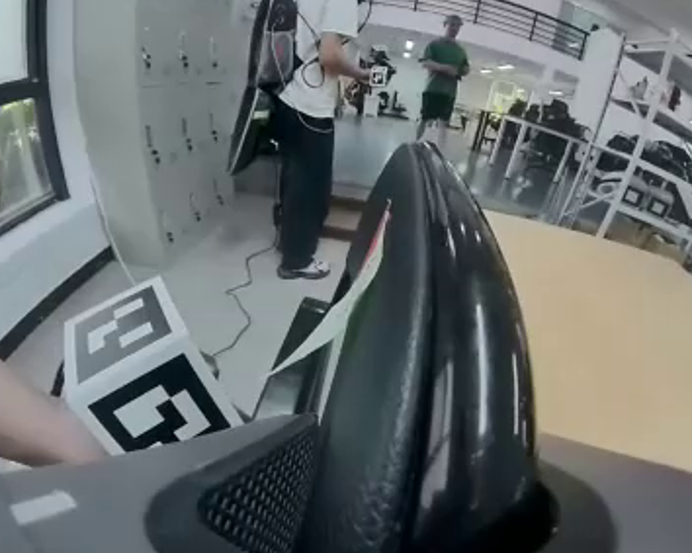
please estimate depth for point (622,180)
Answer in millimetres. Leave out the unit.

1474

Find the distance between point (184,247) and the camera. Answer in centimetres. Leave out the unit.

168.6

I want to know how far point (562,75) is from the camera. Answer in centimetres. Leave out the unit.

466.8

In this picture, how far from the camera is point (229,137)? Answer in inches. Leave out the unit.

75.6

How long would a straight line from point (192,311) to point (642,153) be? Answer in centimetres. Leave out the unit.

290.7

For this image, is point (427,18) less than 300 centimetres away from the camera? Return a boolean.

False

